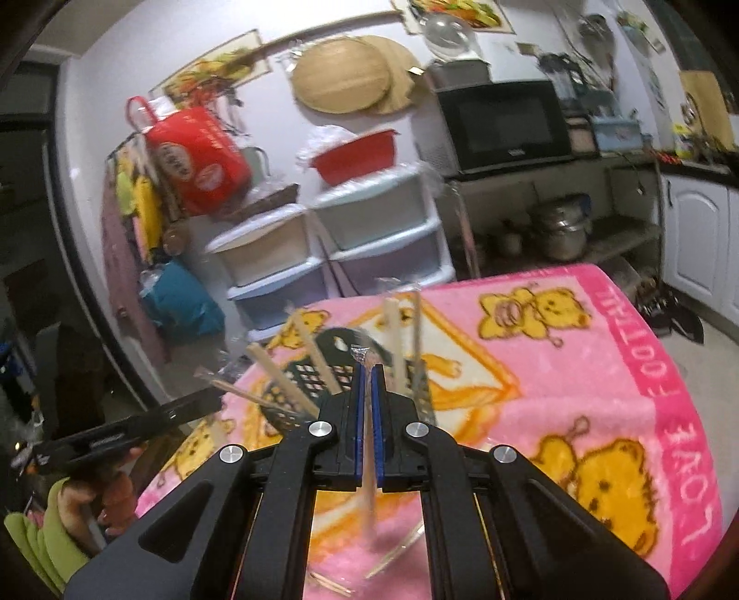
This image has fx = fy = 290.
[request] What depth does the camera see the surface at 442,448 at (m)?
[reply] About 0.070 meters from the camera.
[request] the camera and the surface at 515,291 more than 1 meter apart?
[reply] No.
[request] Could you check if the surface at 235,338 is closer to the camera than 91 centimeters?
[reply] No.
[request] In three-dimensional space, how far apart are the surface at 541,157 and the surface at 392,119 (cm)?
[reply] I'd say 59.5 centimeters.
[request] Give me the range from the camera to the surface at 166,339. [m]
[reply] About 1.105 meters from the camera.
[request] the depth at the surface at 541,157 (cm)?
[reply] 63.6 centimeters or so.
